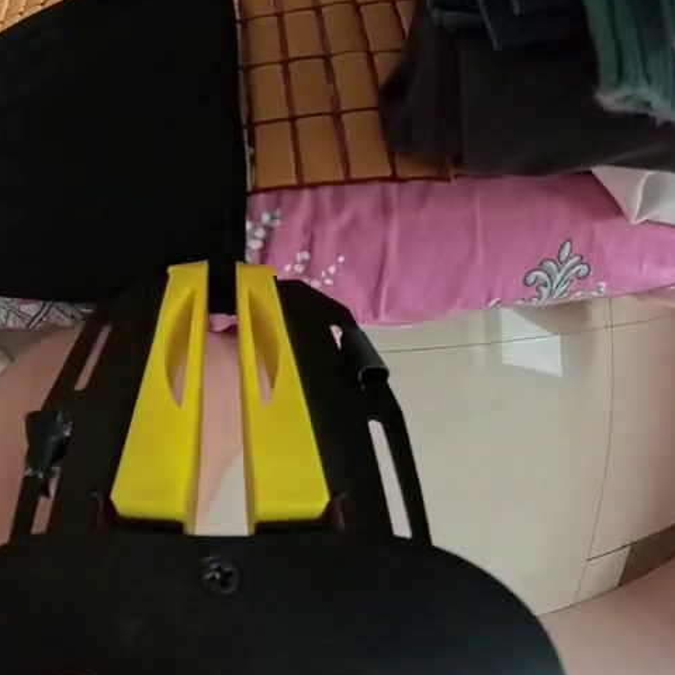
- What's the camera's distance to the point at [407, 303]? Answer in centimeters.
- 22.4 centimeters.
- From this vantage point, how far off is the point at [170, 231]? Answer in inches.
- 6.8 inches.
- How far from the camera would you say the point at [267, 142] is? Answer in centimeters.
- 18.3 centimeters.
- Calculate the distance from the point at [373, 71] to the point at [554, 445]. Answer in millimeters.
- 772 millimeters.
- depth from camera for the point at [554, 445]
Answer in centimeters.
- 73.5 centimeters.
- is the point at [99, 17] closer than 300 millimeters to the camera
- Yes.
